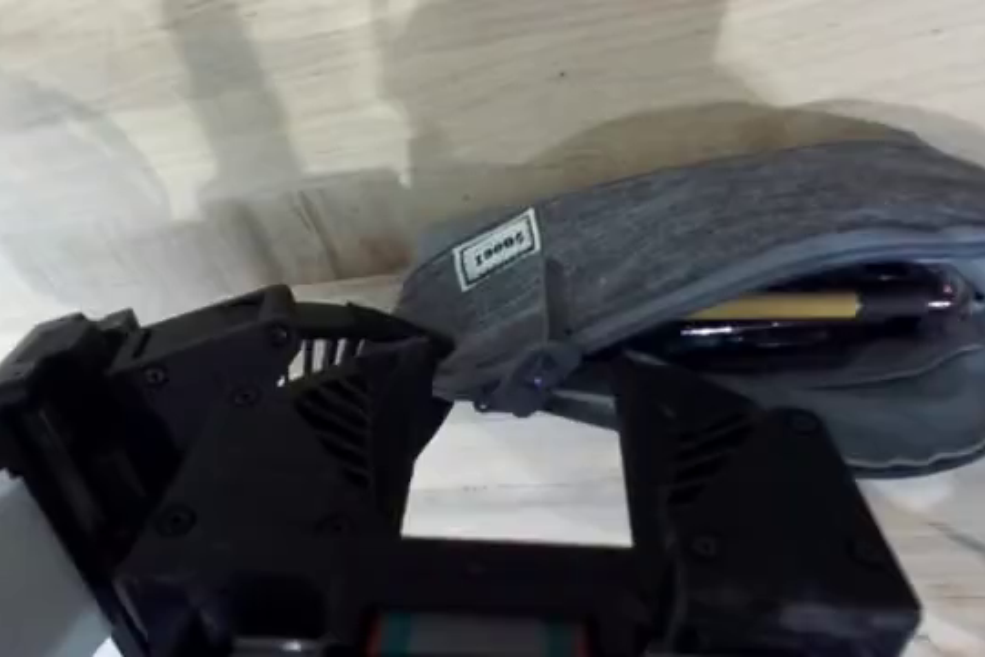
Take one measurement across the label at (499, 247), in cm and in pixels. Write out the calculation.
Actual size ≈ 3.6 cm
Edge pixels: (456, 270), (538, 228)
Size in pixels = sqrt((538 - 456)^2 + (270 - 228)^2) = 92 px
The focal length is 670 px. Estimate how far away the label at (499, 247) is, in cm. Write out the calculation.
Distance = focal length * actual size / size in pixels = 670 * 3.6 / 92 = 26.2 cm
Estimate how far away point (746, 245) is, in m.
0.19
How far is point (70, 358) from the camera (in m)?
0.19
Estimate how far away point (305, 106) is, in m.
0.27
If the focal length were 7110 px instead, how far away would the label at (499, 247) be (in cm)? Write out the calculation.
Distance = focal length * actual size / size in pixels = 7110 * 3.6 / 92 = 278.2 cm
